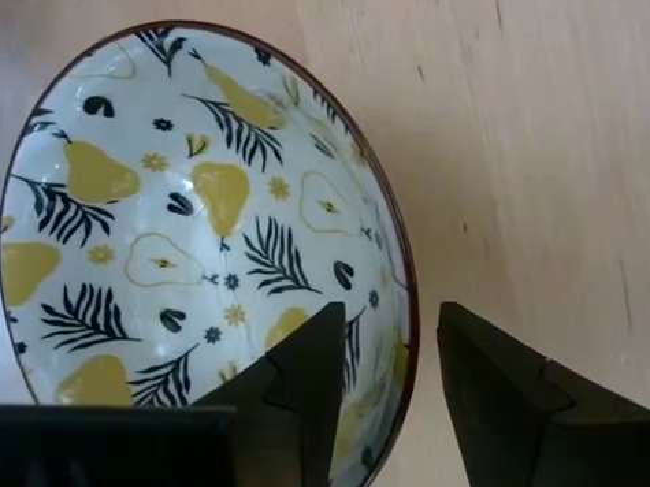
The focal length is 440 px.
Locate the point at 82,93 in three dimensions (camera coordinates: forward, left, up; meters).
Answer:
(0.112, 0.060, 0.037)

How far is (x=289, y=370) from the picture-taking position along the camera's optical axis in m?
0.069

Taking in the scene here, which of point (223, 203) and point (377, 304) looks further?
point (223, 203)

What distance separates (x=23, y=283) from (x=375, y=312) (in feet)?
0.329

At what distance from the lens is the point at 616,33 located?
0.343ft

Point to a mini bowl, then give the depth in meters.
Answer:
(184, 203), 0.148 meters

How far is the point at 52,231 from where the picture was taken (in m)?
0.132

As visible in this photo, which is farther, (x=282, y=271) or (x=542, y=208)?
(x=282, y=271)

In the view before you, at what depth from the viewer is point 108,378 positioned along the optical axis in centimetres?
13.9

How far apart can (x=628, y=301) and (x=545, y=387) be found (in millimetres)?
66

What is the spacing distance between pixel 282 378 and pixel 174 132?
8.9 cm

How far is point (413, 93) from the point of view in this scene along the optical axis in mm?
128

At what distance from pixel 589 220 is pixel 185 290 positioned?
0.126m

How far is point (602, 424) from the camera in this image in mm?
45

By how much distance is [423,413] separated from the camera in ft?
0.448

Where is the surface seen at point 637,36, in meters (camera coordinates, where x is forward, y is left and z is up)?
(0.103, -0.076, 0.051)

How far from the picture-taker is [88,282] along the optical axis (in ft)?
0.464

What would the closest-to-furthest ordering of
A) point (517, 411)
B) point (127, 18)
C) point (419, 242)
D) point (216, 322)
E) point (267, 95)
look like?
point (517, 411) < point (267, 95) < point (419, 242) < point (216, 322) < point (127, 18)
